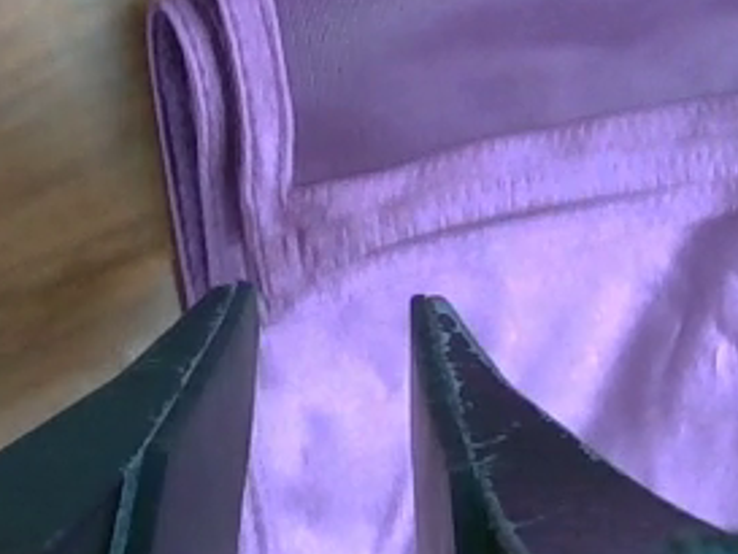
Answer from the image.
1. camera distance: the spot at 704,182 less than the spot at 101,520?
No
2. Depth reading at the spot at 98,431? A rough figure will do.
95 mm
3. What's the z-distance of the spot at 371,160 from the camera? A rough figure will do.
185 mm
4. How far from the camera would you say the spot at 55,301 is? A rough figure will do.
178 mm
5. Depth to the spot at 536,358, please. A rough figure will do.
221 mm
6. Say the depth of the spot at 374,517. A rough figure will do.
216 mm
